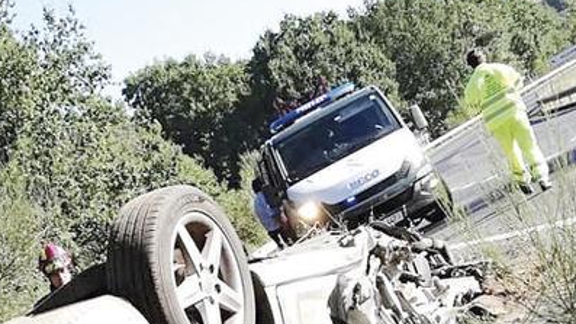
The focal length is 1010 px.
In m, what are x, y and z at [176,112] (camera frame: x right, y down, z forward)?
(-8.43, -3.71, 76.04)

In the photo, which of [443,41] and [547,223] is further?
[443,41]

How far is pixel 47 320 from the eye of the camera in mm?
2957

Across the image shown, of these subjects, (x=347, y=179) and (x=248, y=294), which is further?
(x=347, y=179)

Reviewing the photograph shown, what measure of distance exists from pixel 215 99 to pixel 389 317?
70.3 metres

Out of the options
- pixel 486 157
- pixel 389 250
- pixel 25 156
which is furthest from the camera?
pixel 25 156

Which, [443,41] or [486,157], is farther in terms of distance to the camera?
[443,41]

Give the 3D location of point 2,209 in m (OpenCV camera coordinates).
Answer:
(-4.27, 0.72, 14.92)

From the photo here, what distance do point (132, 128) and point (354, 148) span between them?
18.6m

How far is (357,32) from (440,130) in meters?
22.5

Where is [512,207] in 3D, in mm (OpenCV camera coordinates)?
(1185, 235, 5510)

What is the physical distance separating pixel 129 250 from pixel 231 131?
2679 inches

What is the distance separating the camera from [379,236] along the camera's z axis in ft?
16.9

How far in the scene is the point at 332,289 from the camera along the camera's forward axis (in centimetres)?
421

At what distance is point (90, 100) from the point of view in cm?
2812

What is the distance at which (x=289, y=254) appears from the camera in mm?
4830

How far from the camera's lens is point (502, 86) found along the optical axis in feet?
32.5

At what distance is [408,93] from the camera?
62905mm

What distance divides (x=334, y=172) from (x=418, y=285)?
6.30 meters

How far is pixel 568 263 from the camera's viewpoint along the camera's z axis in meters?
4.81

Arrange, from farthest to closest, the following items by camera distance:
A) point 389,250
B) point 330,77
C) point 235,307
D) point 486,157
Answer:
point 330,77 → point 486,157 → point 389,250 → point 235,307

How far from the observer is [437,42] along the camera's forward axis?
63401 millimetres

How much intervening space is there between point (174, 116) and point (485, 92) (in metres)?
66.8
